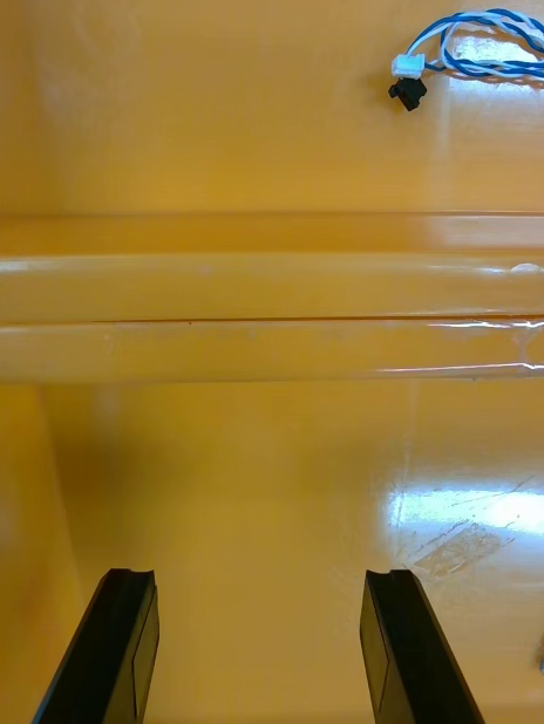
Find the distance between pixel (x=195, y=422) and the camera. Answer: I'd say 18.4 centimeters.
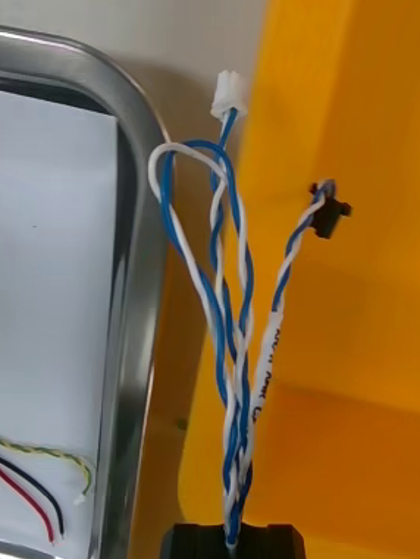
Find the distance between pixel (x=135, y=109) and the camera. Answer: I'd say 16.1 centimeters.
